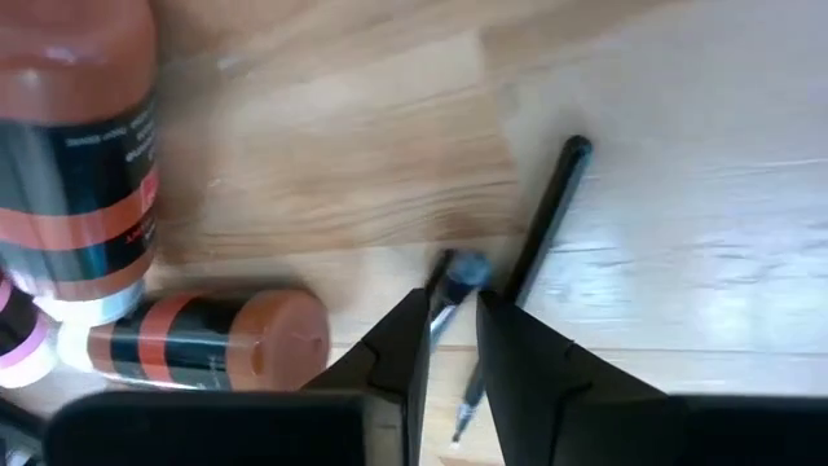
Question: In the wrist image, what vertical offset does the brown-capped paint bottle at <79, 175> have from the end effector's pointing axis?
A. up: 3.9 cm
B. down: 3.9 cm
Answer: A

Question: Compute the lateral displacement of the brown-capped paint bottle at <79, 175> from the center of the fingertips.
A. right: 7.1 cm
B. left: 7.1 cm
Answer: B

